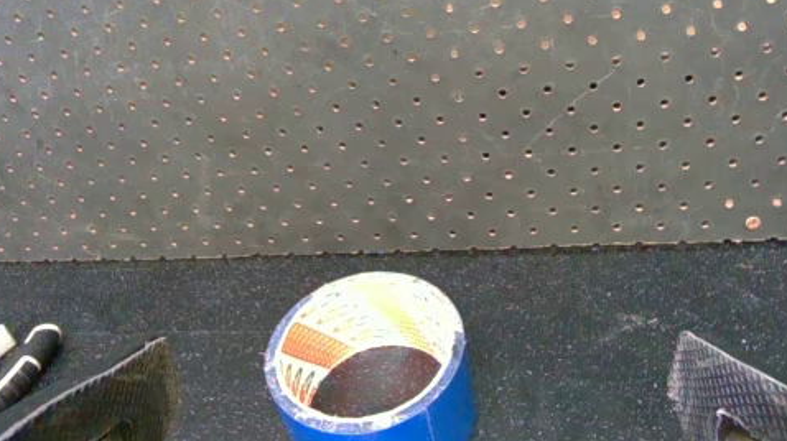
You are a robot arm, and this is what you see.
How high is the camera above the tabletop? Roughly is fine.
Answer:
around 23 centimeters
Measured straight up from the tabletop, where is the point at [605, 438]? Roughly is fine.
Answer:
around 0 centimeters
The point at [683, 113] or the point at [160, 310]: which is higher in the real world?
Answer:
the point at [683, 113]
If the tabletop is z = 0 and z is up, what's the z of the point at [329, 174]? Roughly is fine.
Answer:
around 6 centimeters
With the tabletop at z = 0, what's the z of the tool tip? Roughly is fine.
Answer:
around 15 centimeters
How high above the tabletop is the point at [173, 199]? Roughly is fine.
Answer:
around 5 centimeters
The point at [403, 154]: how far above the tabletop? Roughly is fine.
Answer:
around 7 centimeters
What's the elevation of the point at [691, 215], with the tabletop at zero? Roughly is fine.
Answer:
around 2 centimeters
